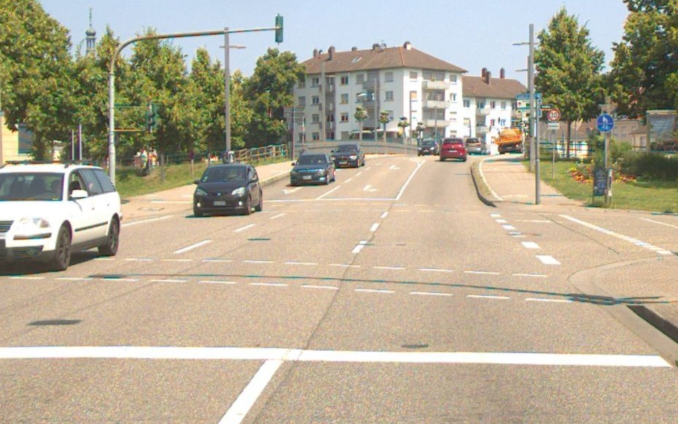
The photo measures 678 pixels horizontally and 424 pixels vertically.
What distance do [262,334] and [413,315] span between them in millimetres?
1837

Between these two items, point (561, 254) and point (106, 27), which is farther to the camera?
point (106, 27)

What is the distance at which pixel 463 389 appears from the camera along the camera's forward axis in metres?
7.98

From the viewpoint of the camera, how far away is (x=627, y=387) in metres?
8.06

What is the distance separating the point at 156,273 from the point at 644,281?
661 centimetres

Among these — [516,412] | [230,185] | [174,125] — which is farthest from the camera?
[174,125]

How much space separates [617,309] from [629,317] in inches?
25.9

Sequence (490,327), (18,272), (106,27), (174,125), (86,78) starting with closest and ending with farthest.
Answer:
(490,327), (18,272), (86,78), (106,27), (174,125)

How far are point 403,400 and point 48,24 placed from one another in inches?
1741

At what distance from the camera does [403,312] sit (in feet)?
39.6

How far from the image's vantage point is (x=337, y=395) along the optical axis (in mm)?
7729

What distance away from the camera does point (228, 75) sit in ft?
209

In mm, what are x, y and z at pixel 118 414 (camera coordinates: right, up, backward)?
(-1306, -1143, -7179)

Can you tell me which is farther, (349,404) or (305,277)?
(305,277)

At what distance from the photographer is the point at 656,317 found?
1148cm

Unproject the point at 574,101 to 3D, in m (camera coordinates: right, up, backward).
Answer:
(14.69, 6.56, -72.09)

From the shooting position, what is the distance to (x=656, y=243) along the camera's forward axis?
73.2 ft

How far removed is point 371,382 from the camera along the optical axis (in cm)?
821

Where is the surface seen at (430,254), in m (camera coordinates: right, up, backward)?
(1.57, -0.68, -19.93)

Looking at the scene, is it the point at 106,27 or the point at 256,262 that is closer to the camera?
the point at 256,262

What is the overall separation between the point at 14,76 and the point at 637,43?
138ft

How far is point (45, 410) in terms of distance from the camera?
24.1 ft

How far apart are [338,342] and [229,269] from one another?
6809mm
